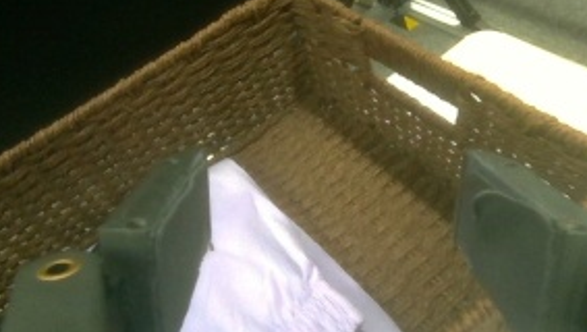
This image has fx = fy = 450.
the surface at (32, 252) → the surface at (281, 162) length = 20.9 cm
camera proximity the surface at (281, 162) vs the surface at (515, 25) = The surface at (281, 162)
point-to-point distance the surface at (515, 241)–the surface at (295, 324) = 21.5 cm
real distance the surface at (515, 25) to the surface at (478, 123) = 129.7 cm
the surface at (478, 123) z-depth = 25.6 cm
